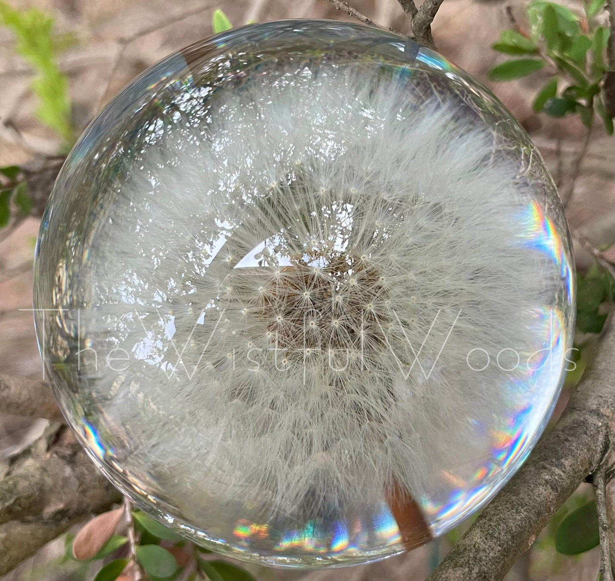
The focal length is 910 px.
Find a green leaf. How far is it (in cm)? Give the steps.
Pixel: (515, 69)
Edge pixels: (489, 75), (544, 62)
Size in the image = √((544 - 489)² + (75 - 62)²) = 57 px
Physical size ≈ 1.1 cm
Distance from the camera = focal length · physical size / size in the image = 910 · 1.1 / 57 = 17.6 cm
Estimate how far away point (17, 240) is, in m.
0.236
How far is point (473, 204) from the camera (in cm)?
11.9
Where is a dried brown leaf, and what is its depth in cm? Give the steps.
Pixel: (95, 534)
Edge pixels: (74, 557), (120, 508)
Size in the image = √((120 - 74)² + (557 - 508)²) = 67 px
Physical size ≈ 1.1 cm
Distance from the camera = focal length · physical size / size in the image = 910 · 1.1 / 67 = 14.9 cm
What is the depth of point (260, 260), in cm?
11.5
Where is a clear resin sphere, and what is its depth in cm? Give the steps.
Pixel: (307, 293)
Edge pixels: (200, 42), (414, 544)
Size in the image = √((414 - 200)² + (544 - 42)²) = 546 px
Physical size ≈ 7.2 cm
Distance from the camera = focal length · physical size / size in the image = 910 · 7.2 / 546 = 12.0 cm
